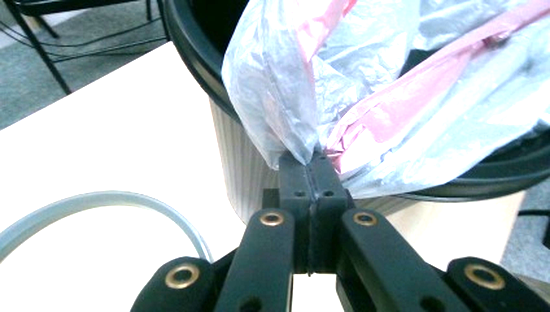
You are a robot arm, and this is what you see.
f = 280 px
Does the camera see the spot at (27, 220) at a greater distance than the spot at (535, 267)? no
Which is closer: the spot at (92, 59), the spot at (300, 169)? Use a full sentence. In this photo, of the spot at (92, 59) and the spot at (300, 169), the one closer to the camera is the spot at (300, 169).
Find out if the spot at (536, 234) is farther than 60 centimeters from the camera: yes
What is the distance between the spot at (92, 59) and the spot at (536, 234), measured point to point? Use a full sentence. A string stretched from the spot at (92, 59) to the spot at (536, 234) would measure 216 centimeters.
